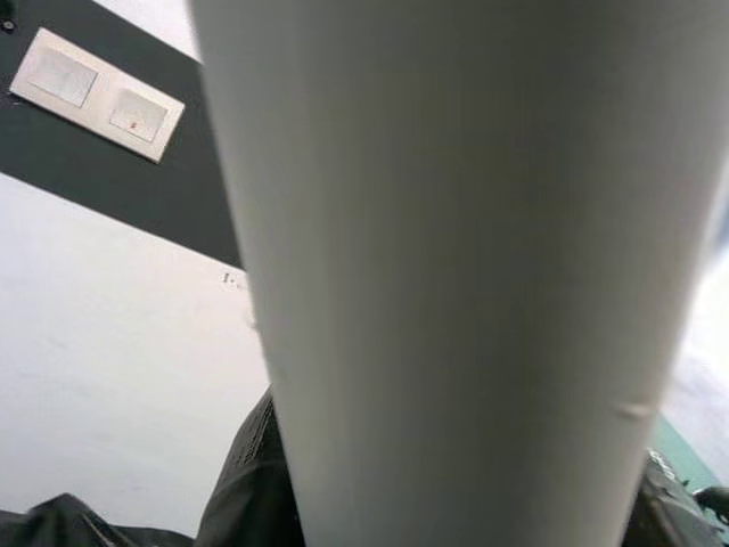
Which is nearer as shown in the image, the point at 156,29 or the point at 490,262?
the point at 490,262

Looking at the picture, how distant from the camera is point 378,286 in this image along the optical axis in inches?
2.10

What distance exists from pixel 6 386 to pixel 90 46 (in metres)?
0.368

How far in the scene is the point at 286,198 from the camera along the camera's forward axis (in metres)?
0.055

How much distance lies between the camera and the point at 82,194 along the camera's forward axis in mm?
490

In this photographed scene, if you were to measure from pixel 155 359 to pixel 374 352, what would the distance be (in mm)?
562

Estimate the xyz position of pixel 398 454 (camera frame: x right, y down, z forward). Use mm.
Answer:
(4, 23, 60)

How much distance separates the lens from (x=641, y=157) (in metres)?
0.045

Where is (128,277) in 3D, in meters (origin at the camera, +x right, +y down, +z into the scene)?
(-0.277, 0.003, 0.526)

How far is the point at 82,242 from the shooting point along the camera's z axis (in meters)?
0.501

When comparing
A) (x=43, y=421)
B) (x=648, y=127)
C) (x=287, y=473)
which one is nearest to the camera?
(x=648, y=127)

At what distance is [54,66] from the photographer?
467mm

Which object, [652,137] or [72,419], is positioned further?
[72,419]

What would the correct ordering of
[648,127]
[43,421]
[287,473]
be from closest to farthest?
[648,127] → [287,473] → [43,421]

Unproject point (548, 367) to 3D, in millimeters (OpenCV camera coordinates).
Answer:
(21, 11, 53)

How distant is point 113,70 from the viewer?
494 mm

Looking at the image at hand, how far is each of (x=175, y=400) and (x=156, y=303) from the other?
123 millimetres

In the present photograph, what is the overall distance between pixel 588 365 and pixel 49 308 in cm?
57.1

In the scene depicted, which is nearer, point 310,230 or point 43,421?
point 310,230

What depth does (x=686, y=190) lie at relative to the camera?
0.158ft

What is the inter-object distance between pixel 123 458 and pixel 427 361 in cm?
60.0

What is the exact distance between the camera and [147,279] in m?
0.537

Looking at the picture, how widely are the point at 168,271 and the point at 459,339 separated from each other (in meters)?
0.556
